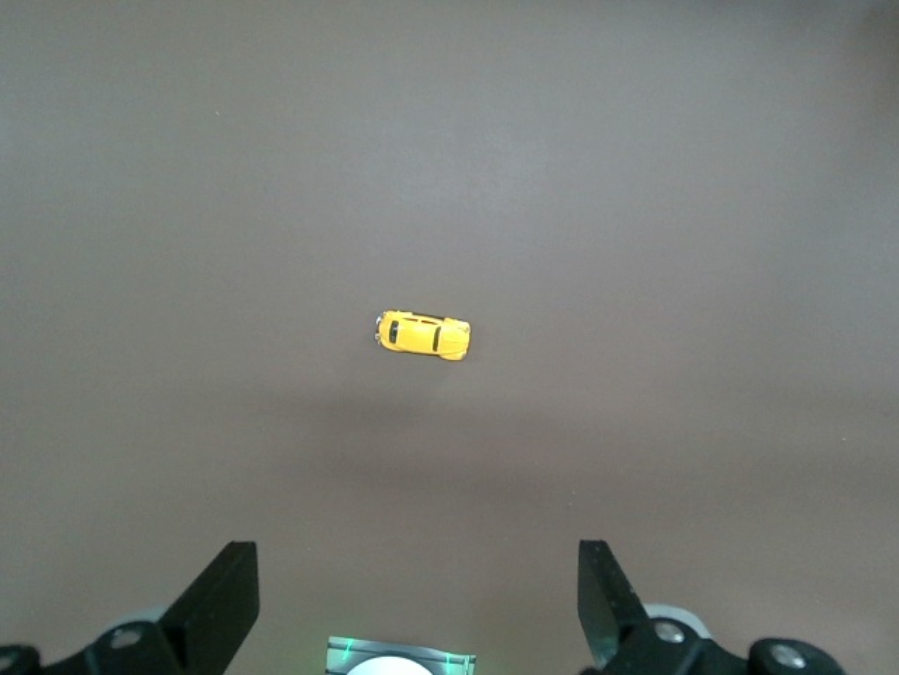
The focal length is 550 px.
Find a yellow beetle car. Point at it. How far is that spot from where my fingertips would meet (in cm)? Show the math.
Where the fingertips would meet: at (419, 549), depth: about 16.4 cm
Yellow beetle car: at (401, 331), depth: about 61.7 cm
Ahead = object depth - fingertip depth = 61.7 - 16.4 = 45.3 cm
Right of the fingertips: about -4.9 cm
Down from the fingertips: about -7.6 cm
Straight-line distance = sqrt(ahead^2 + right^2 + down^2) = sqrt(45.3^2 + (-4.9)^2 + (-7.6)^2) = 46.2 cm
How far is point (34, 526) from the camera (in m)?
0.691
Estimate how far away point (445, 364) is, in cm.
65.7
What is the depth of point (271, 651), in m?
0.715
